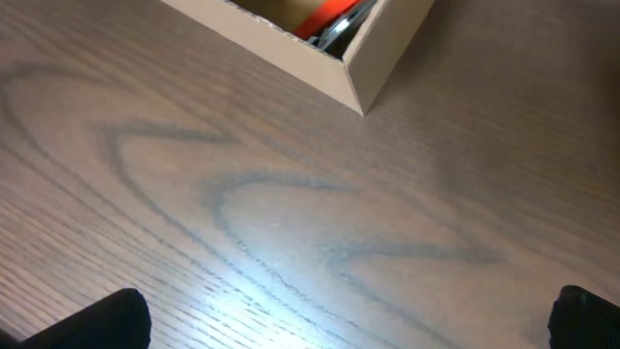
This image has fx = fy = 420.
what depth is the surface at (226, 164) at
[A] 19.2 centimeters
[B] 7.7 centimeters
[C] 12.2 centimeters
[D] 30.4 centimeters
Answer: [D]
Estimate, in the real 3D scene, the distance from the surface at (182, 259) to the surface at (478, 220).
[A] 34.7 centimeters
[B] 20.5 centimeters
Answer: [B]
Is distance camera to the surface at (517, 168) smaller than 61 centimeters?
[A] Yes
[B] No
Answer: [A]
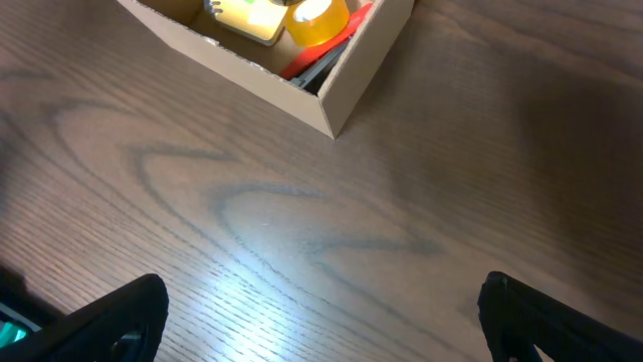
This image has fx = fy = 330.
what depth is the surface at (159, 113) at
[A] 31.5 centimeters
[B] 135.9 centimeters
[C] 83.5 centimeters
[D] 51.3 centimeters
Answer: [A]
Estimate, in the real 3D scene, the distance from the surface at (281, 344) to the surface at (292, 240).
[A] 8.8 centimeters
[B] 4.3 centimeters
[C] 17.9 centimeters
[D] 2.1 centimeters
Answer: [A]
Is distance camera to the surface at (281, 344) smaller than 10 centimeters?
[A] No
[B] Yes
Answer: [A]
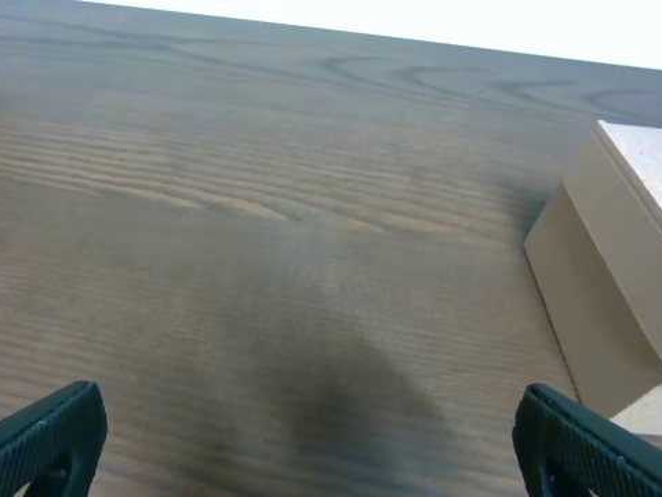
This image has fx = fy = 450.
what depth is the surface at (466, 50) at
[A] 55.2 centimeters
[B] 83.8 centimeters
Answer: [A]
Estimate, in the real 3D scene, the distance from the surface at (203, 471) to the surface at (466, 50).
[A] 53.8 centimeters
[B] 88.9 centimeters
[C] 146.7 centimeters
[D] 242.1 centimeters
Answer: [A]
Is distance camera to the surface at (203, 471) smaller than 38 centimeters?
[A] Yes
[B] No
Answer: [A]
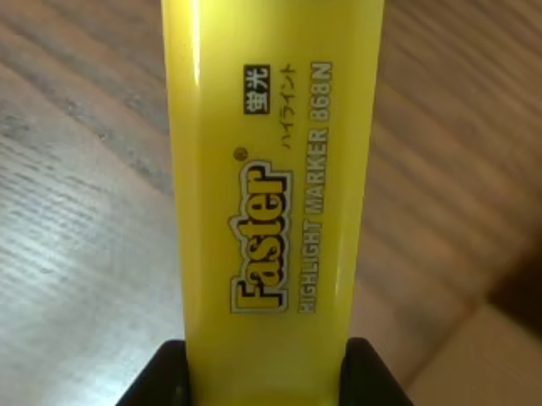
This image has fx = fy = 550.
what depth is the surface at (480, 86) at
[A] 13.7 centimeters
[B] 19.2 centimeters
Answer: [B]
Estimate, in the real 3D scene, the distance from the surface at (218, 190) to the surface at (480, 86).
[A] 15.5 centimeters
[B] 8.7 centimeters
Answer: [A]
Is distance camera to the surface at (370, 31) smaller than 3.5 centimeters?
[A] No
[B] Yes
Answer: [A]
